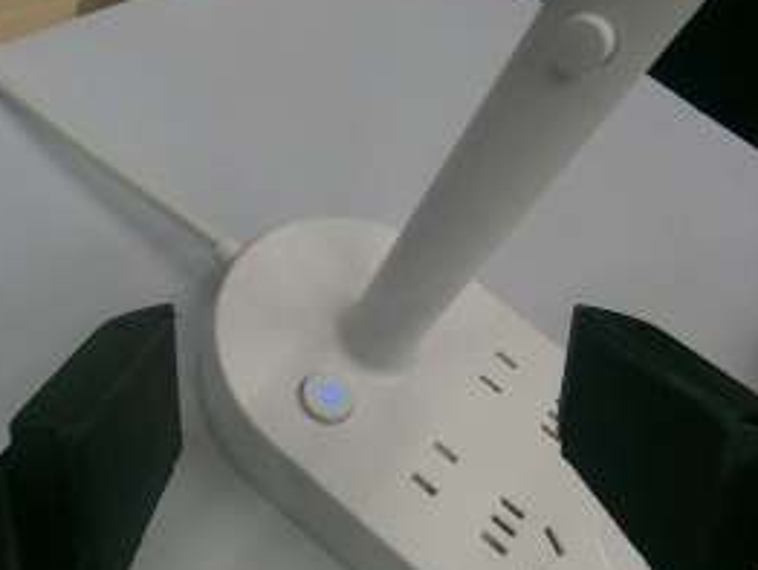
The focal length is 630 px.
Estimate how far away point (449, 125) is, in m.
0.32
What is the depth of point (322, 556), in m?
0.19
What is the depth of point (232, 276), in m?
0.20
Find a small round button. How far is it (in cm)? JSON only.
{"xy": [325, 394], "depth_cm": 17.8}
